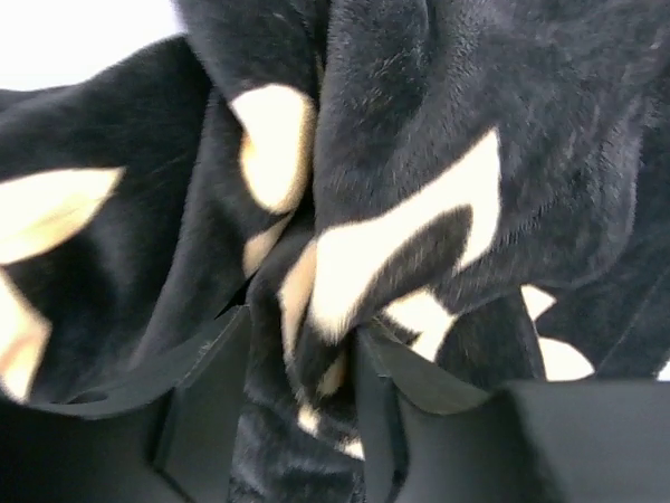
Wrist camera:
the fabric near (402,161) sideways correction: 3.2 cm to the right.
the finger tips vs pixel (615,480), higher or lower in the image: Higher.
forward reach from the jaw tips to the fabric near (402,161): 2.4 cm.
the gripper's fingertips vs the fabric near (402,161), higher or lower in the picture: Lower.
